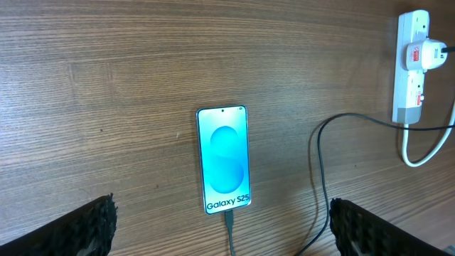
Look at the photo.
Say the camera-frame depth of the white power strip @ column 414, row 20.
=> In camera coordinates, the white power strip @ column 414, row 20 has a depth of 41.1 centimeters.
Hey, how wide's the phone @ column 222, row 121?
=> The real-world width of the phone @ column 222, row 121 is close to 6.8 centimeters.
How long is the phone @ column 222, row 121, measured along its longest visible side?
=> Physically, the phone @ column 222, row 121 is about 14.3 centimeters in length.
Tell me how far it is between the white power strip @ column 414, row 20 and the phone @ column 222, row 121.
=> The actual distance between the white power strip @ column 414, row 20 and the phone @ column 222, row 121 is close to 40.6 centimeters.
